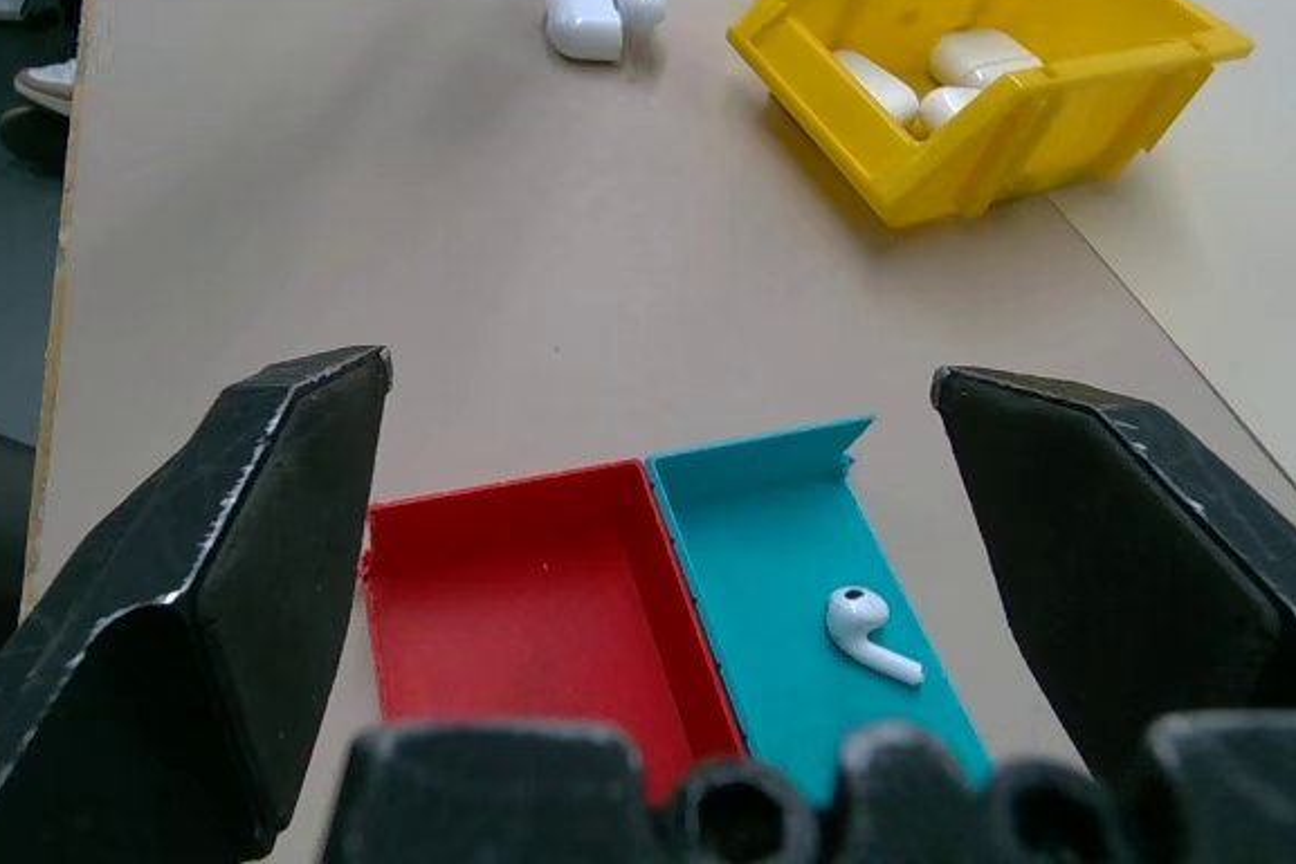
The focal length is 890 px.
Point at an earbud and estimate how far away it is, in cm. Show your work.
Position in the image: (859, 611)
Edges: (840, 588), (889, 676)
Apparent size = √((889 - 840)² + (676 - 588)²) = 101 px
Actual size ≈ 2.5 cm
Distance = focal length × actual size / apparent size = 890 × 2.5 / 101 = 22.0 cm
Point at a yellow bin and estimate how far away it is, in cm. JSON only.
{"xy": [1038, 133], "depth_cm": 33.3}
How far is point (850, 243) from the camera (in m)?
0.35
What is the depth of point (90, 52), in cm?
35.6
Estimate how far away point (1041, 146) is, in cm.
35.0
